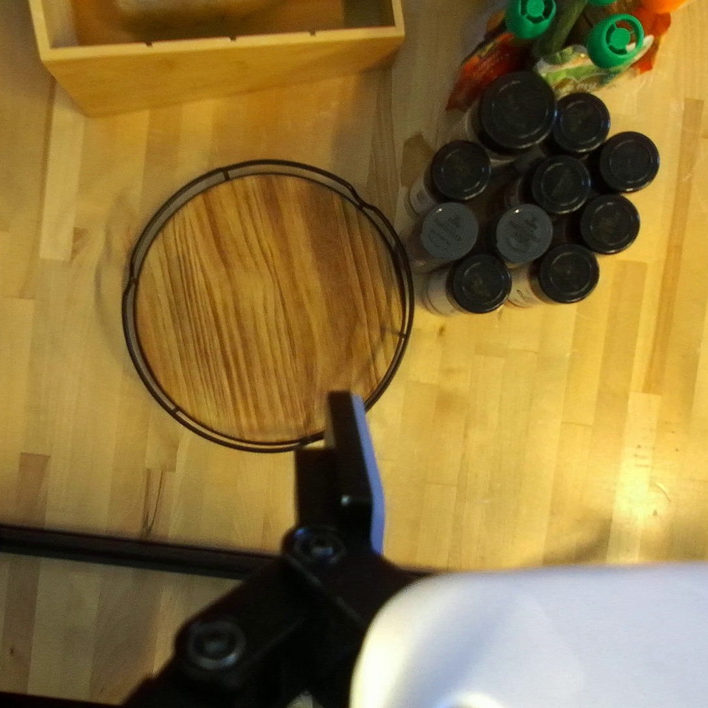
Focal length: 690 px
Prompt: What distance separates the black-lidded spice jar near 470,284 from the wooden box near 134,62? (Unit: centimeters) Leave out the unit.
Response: 29.5

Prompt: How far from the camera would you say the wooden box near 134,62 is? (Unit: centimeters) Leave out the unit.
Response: 50.6

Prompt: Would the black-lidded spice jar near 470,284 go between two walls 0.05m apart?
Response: yes

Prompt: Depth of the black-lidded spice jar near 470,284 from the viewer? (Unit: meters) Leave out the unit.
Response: 0.500

